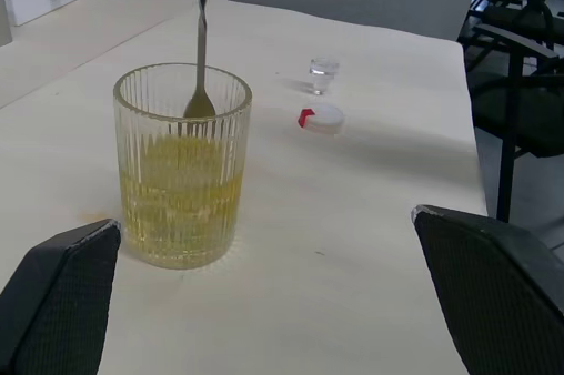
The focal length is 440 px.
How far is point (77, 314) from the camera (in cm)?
7.4
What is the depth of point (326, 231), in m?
0.286
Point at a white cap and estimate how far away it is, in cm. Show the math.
Pixel: (322, 118)
Opposite edges: (302, 111), (342, 124)
Span in pixels = sqrt((342 - 302)**2 + (124 - 111)**2) = 42 px
Real span ~ 3.7 cm
Depth = focal length * real span / span in pixels = 440 * 3.7 / 42 = 38.8 cm
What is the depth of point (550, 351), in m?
0.060
